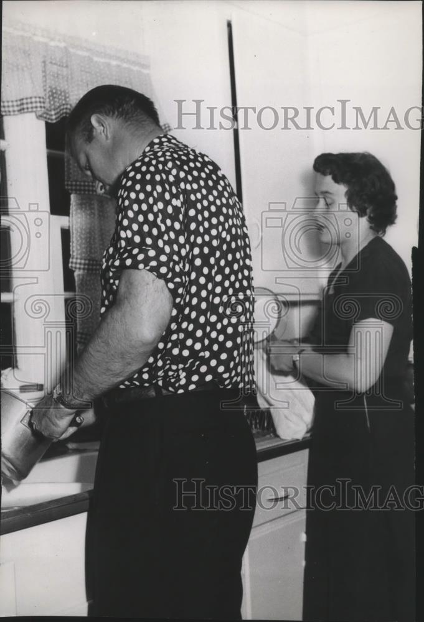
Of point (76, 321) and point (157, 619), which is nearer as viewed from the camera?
point (157, 619)

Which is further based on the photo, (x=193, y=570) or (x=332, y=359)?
(x=332, y=359)

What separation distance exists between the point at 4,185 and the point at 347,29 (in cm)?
103

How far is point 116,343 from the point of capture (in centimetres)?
104

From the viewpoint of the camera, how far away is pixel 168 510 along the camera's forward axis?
3.77 ft

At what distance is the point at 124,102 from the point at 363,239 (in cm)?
75

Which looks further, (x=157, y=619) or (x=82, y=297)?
(x=82, y=297)

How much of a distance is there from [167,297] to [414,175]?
92 centimetres

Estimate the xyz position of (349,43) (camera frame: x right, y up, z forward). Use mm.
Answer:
(388, 754, 1587)

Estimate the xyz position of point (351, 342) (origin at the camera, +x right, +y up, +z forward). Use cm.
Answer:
(38, -9, 154)

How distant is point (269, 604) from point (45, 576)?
0.67m

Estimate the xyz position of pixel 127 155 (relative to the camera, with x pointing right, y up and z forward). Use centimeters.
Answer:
(-18, 34, 123)

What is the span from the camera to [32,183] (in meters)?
1.51

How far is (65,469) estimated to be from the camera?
4.87 feet

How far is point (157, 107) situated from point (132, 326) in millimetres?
858

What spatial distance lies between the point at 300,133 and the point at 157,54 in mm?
456

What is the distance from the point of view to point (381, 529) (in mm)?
1545

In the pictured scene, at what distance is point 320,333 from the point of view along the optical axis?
5.45 feet

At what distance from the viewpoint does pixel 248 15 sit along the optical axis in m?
1.62

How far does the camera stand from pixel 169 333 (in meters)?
1.11

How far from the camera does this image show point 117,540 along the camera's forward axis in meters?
1.16
